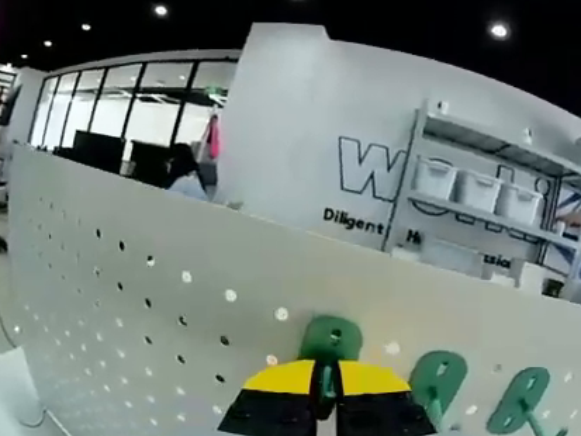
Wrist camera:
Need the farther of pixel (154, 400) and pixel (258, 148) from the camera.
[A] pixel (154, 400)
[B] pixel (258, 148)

B

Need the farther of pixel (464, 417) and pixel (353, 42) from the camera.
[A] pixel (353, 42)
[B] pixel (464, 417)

A

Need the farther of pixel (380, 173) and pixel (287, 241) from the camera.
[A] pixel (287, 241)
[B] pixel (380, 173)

B

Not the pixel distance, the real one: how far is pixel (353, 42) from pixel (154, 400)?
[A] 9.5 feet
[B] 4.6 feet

A

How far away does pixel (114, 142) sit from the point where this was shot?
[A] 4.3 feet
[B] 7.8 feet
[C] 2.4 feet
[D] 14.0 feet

B

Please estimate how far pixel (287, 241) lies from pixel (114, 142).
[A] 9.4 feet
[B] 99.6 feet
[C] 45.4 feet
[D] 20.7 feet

A

